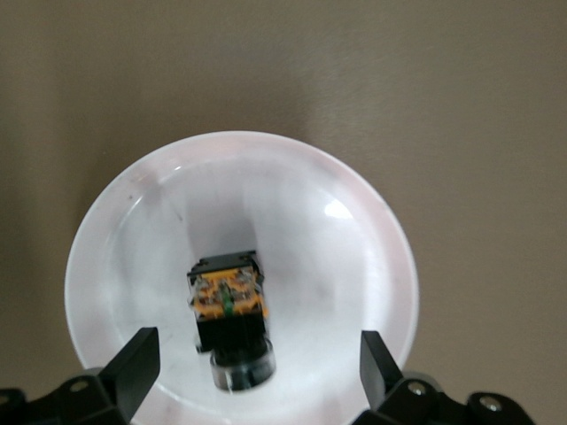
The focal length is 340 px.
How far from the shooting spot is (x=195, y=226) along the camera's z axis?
184 mm

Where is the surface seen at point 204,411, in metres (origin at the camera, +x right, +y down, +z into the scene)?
(-0.049, 0.118, 0.203)

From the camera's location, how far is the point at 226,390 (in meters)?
0.173

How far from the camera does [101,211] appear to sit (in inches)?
6.86

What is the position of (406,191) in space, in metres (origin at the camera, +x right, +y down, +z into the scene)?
(0.067, -0.012, 0.189)

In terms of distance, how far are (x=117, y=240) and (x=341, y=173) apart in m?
0.123

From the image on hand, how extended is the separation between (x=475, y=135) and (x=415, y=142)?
1.30 inches

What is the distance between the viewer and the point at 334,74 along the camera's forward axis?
0.176 metres

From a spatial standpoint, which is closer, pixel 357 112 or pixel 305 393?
pixel 357 112

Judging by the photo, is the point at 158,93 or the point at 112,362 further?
the point at 158,93

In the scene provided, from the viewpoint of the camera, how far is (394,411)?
3.69 inches

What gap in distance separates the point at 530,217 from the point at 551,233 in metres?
0.017

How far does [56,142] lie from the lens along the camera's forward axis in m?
0.178

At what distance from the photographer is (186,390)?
0.201m

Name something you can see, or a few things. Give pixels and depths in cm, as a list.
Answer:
- pale pink plate (354,203): 17.8 cm
- orange switch (229,305): 16.8 cm

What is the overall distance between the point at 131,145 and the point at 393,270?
155 mm

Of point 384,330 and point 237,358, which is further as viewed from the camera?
point 384,330

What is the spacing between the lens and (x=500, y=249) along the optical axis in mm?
198
